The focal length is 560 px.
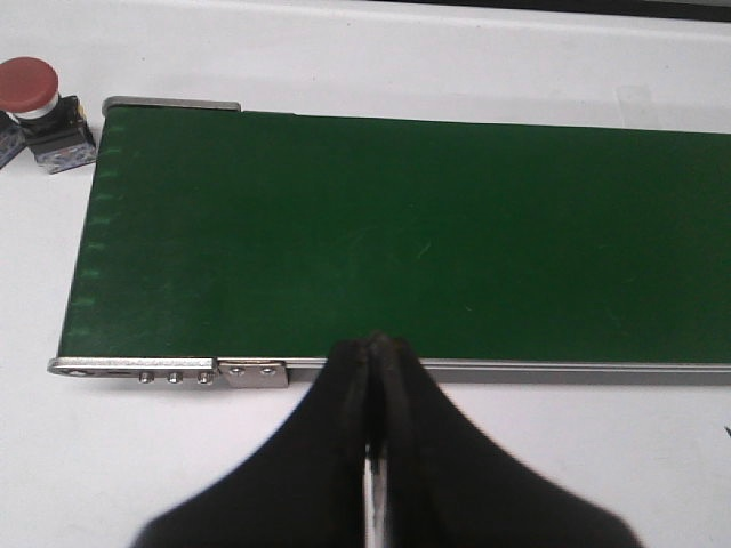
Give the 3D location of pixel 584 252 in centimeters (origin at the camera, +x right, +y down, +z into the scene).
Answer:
(12.4, 0.2, 31.9)

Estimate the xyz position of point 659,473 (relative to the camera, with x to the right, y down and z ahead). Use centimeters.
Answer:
(17.9, 13.7, 34.4)

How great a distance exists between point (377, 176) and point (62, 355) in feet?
0.618

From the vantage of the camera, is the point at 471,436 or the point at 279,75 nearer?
the point at 471,436

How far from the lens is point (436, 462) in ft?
0.232

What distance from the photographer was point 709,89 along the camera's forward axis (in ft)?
1.524

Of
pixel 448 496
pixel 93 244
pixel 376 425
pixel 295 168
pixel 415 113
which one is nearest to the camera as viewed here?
pixel 448 496

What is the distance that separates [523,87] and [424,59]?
8.2cm

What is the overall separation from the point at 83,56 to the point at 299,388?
297mm

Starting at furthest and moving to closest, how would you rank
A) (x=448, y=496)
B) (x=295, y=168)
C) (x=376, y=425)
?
1. (x=295, y=168)
2. (x=376, y=425)
3. (x=448, y=496)

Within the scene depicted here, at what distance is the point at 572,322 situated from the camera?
30.2cm

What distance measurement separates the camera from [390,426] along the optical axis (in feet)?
0.303

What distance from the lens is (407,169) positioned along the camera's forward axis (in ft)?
1.088

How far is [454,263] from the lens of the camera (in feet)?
1.019

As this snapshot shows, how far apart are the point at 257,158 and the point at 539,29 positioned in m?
0.288

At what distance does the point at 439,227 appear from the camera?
0.318 meters

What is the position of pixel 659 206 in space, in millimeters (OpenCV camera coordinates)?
(174, -25, 336)

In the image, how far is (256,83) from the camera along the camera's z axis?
426 mm

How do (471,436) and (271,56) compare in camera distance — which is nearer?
(471,436)

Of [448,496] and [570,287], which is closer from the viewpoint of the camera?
[448,496]

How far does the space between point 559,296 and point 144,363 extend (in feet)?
0.715

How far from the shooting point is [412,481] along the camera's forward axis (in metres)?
0.073

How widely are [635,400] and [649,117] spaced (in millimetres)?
225
